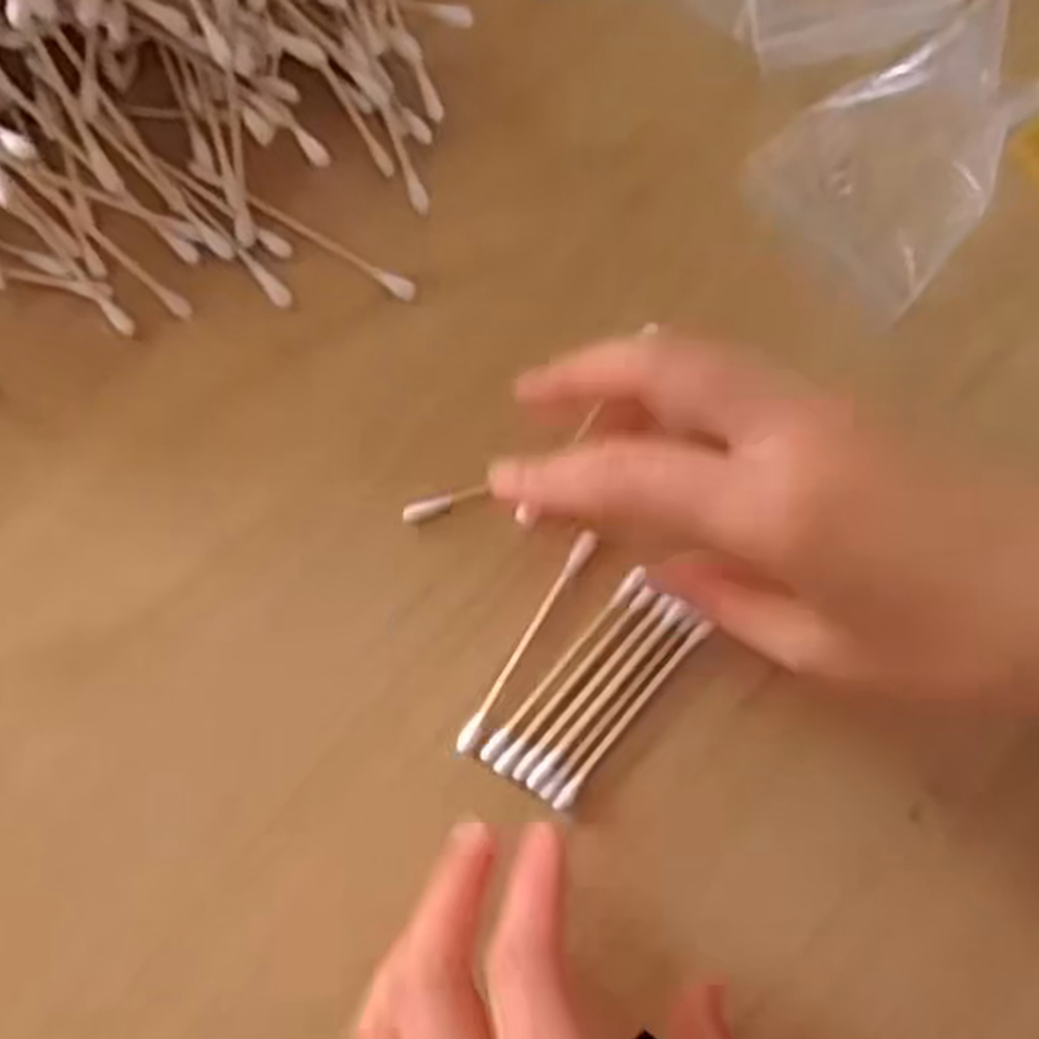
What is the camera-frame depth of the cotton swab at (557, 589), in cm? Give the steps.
Opposite edges: (592, 532), (460, 753)
Actual span parallel to the image plane ≈ 7.4 cm
Span in pixels = √((592 − 460)² + (753 − 532)²) = 257 px
Focal length ≈ 1170 px
Distance from the camera = focal length × actual span ÷ span in pixels = 1170 × 7.4 ÷ 257 = 33.7 cm
